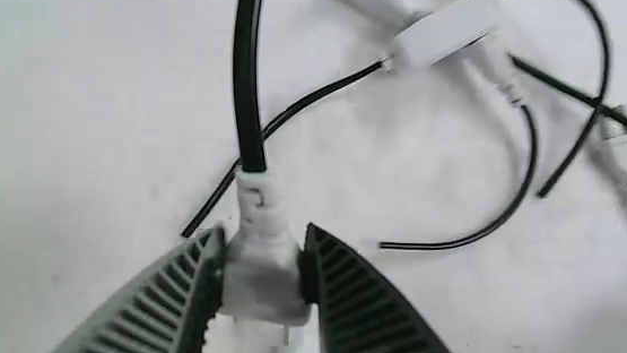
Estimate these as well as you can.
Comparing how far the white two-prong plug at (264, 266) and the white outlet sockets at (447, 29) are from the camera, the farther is the white outlet sockets.
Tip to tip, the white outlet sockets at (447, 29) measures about 2 inches.
